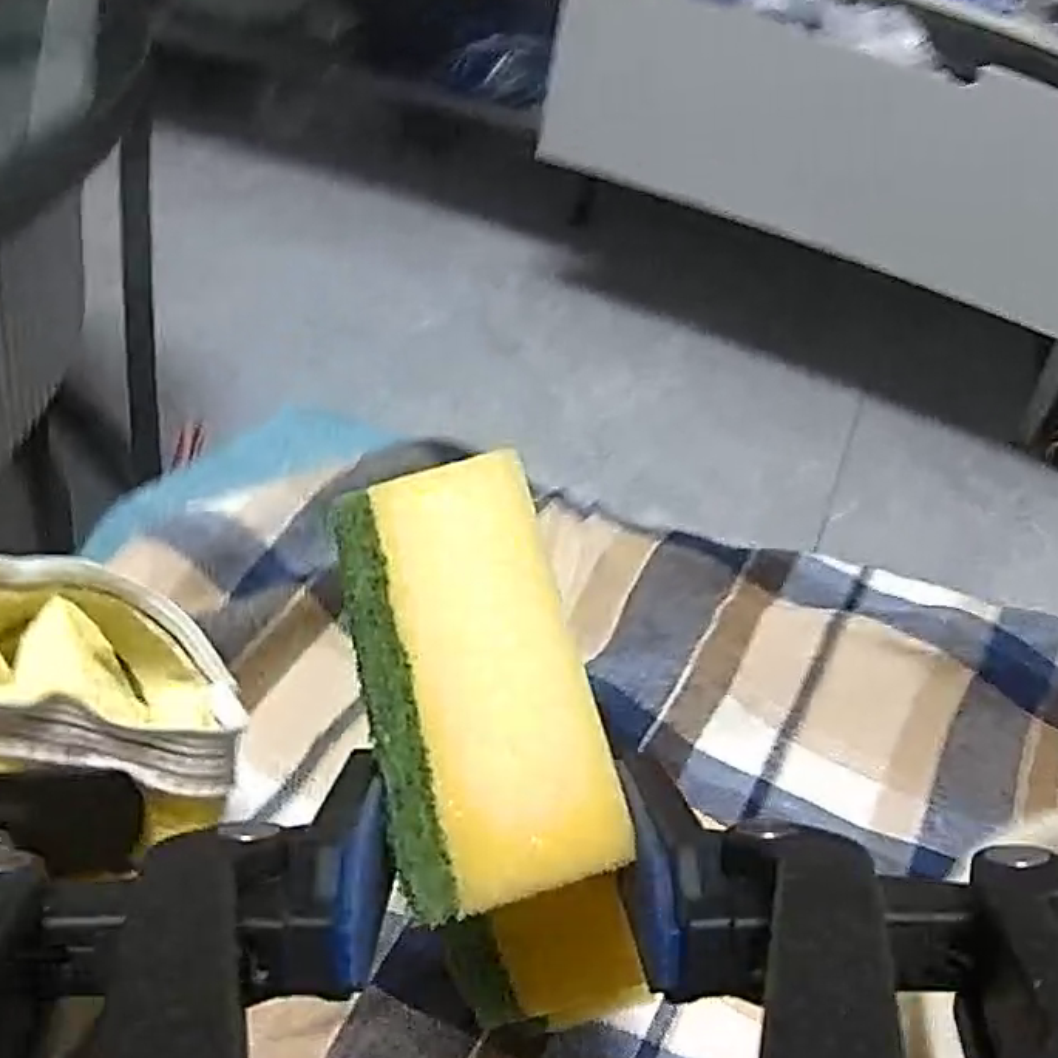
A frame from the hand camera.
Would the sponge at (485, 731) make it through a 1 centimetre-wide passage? No
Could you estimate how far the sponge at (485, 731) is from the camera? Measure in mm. 126
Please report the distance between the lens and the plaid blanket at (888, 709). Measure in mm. 327
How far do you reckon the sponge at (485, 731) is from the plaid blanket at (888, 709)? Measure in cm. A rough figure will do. 24
